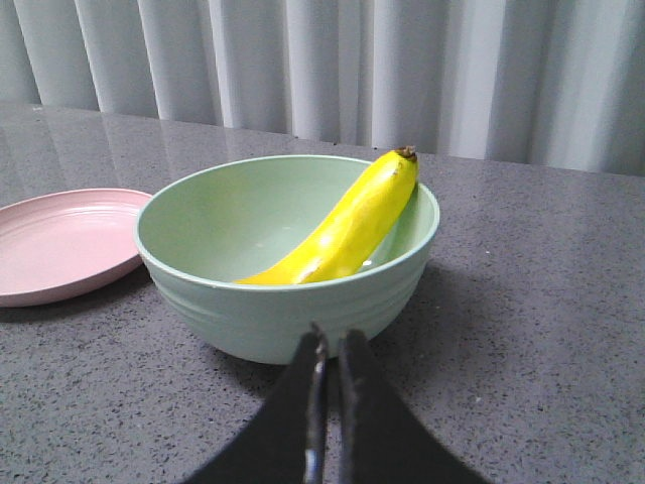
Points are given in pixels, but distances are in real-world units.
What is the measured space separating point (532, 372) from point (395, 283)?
0.405 feet

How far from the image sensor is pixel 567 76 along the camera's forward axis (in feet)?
1.992

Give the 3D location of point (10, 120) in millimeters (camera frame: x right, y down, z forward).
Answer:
(-577, -202, 908)

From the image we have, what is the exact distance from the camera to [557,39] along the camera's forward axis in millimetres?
597

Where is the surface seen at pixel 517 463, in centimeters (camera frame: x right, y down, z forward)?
(10.0, 12.2, 26.1)

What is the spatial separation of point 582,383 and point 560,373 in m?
0.013

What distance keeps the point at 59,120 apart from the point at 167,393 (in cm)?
76.7

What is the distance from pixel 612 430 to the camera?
0.278 meters

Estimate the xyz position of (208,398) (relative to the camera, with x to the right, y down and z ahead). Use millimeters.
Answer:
(-72, 102, 303)

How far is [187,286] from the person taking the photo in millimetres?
258

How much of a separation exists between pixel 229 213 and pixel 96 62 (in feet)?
2.183

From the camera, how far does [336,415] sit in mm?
93

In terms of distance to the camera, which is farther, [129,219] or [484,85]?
[484,85]

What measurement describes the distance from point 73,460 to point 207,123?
685 mm

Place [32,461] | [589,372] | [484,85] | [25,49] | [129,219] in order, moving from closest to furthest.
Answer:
[32,461]
[589,372]
[129,219]
[484,85]
[25,49]

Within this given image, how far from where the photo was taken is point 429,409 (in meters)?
0.294

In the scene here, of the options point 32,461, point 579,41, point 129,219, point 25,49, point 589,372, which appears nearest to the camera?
point 32,461

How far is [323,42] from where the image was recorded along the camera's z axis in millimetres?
714

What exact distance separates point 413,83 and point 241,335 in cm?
51.0

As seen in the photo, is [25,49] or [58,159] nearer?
[58,159]

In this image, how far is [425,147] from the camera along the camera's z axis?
72.2 centimetres

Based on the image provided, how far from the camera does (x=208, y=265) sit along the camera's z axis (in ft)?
1.236

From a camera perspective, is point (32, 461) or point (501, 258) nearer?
point (32, 461)
